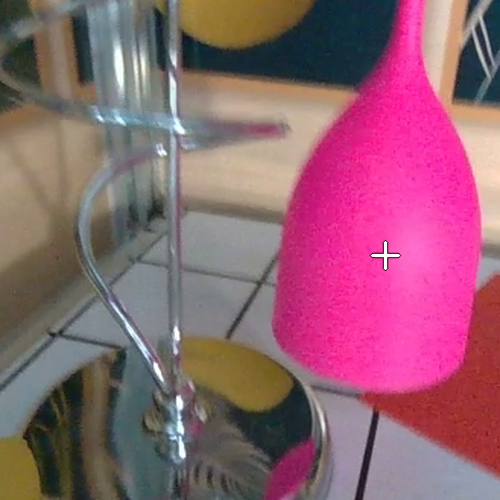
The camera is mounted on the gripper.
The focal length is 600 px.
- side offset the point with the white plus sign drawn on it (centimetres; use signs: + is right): 1.9
